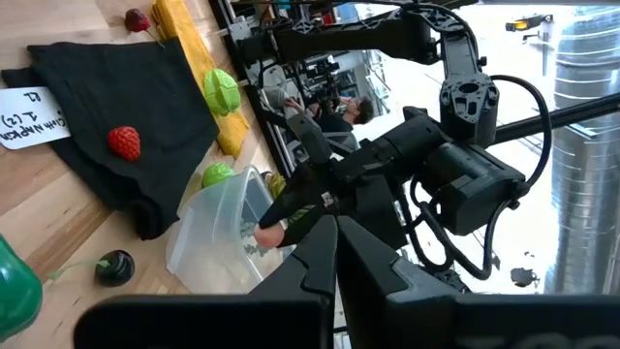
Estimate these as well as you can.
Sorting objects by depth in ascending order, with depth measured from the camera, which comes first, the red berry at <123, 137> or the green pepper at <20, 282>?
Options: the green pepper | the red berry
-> the green pepper
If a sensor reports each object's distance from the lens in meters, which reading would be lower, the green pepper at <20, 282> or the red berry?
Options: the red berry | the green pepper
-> the green pepper
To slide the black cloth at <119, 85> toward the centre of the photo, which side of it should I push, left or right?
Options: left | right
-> left
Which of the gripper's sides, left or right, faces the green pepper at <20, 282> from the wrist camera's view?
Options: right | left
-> left
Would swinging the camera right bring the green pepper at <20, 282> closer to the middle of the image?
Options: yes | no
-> no
